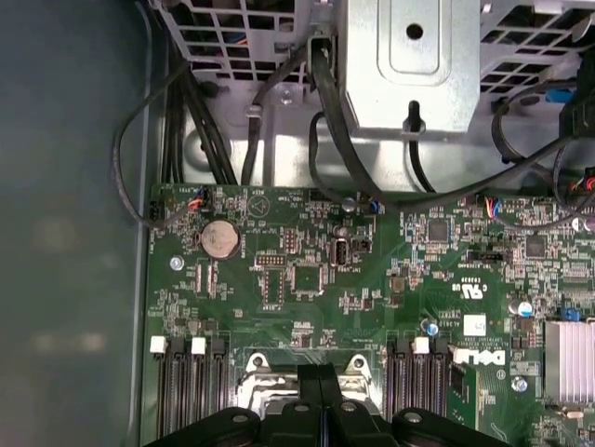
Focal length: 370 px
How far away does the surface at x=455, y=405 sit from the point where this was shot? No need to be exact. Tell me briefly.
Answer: The surface at x=455, y=405 is at a depth of 0.19 m.
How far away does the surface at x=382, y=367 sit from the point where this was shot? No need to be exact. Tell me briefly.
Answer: The surface at x=382, y=367 is at a depth of 0.20 m.
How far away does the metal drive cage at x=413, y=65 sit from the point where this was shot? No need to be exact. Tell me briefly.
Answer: The metal drive cage at x=413, y=65 is at a depth of 0.13 m.
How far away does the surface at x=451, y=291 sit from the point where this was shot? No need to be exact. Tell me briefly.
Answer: The surface at x=451, y=291 is at a depth of 0.21 m.
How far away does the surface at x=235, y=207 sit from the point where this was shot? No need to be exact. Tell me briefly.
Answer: The surface at x=235, y=207 is at a depth of 0.21 m.
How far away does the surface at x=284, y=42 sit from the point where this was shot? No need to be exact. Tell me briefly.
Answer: The surface at x=284, y=42 is at a depth of 0.17 m.
